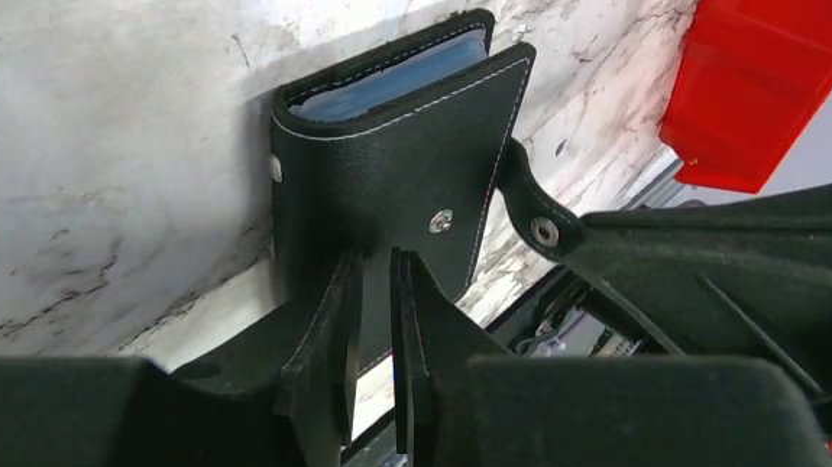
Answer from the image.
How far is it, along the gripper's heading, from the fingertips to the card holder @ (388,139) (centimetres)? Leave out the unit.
0.6
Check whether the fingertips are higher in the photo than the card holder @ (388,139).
no
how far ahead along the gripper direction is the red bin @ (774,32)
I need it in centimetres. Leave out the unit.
17.3
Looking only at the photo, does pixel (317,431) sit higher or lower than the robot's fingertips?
lower
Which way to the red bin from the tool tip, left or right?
right
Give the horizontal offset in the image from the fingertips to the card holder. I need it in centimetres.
0.4 right
